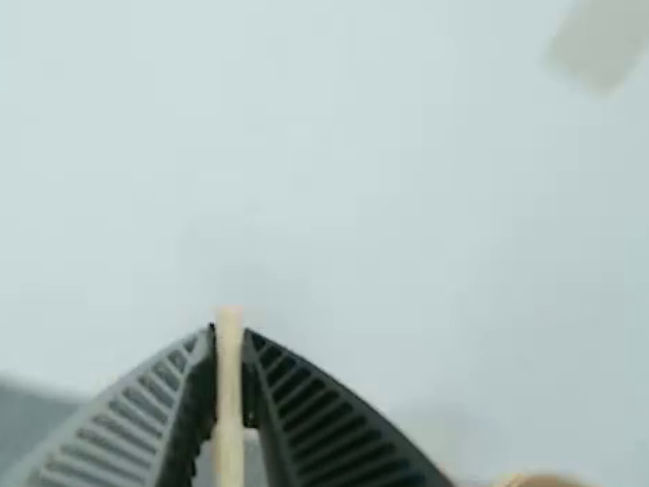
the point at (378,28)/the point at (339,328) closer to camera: The point at (378,28).
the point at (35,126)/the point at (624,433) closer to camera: The point at (35,126).
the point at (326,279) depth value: 483 millimeters.
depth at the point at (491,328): 512 millimeters.
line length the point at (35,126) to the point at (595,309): 427 millimeters.
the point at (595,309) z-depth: 504 millimeters.
